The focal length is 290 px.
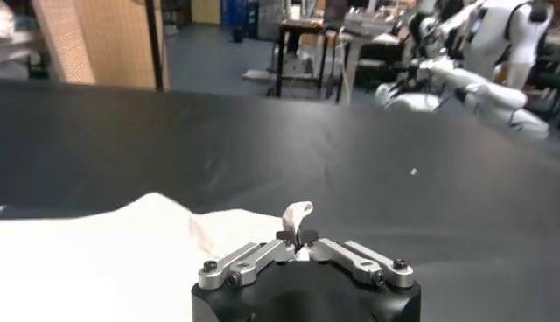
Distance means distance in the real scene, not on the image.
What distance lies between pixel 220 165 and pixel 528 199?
1.124 feet

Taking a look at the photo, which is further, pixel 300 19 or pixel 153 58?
pixel 300 19

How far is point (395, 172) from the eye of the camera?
33.9cm

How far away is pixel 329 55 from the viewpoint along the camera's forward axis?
3761 millimetres

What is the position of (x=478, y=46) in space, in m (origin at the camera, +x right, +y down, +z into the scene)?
(0.972, -0.586, 1.408)

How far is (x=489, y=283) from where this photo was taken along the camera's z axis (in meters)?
0.22

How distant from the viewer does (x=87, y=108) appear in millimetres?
416

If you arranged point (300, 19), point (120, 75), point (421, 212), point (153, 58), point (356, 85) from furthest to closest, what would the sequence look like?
point (356, 85)
point (300, 19)
point (120, 75)
point (153, 58)
point (421, 212)

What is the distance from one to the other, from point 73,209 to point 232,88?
296.3 centimetres

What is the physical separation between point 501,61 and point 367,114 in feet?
4.44

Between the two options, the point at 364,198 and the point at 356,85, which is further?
the point at 356,85

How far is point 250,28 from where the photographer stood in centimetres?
603.6

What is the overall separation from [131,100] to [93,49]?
1.55 m

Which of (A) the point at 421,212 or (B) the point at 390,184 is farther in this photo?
(B) the point at 390,184

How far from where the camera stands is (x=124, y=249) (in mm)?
212

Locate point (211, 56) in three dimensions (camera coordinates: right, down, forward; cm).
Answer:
(-102.3, -159.0, 418.8)

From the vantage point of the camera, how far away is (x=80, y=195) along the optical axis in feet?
0.86

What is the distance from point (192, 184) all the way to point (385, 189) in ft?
0.67

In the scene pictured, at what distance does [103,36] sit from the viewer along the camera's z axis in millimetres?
1606

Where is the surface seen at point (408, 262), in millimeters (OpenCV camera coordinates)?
(101, 77, 229)

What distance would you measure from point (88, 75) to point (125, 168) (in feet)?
3.98

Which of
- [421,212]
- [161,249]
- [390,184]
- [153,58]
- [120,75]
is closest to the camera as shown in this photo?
[161,249]

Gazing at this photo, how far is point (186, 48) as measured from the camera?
4462 millimetres
